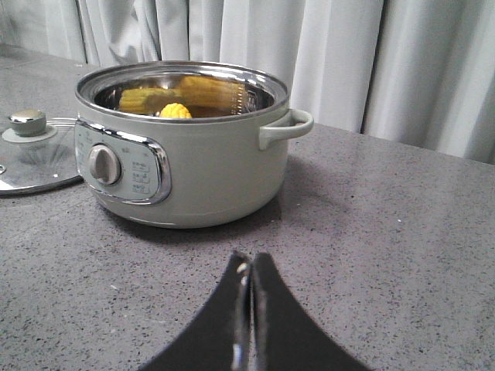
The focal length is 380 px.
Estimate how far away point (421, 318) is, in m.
0.324
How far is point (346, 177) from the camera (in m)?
0.541
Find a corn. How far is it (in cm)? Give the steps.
Position in the image: (174, 110)
Opposite edges: (162, 110), (187, 110)
Apparent size = 187 - 162 = 25 px
Physical size ~ 3.2 cm
Depth = focal length * physical size / apparent size = 380 * 3.2 / 25 = 48.6 cm
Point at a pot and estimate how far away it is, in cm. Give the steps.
Position in the image: (206, 169)
Opposite edges: (75, 144), (287, 144)
Apparent size = 287 - 75 = 212 px
Physical size ~ 21.9 cm
Depth = focal length * physical size / apparent size = 380 * 21.9 / 212 = 39.3 cm
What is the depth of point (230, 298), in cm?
8.7
